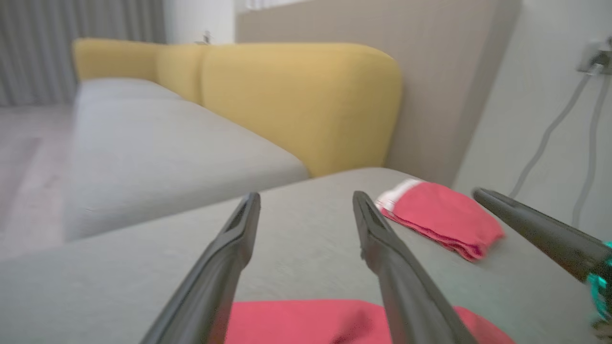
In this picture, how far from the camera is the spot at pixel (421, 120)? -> 0.782 meters
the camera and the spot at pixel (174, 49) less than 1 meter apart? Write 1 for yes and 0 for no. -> 0
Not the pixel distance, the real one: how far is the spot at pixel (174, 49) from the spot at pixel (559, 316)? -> 2.227 meters
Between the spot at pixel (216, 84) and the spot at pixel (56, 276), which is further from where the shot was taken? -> the spot at pixel (216, 84)
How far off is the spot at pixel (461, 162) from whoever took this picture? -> 0.909 meters
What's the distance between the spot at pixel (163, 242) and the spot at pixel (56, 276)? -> 0.103 meters
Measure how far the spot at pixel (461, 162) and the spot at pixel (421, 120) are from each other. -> 0.290 meters
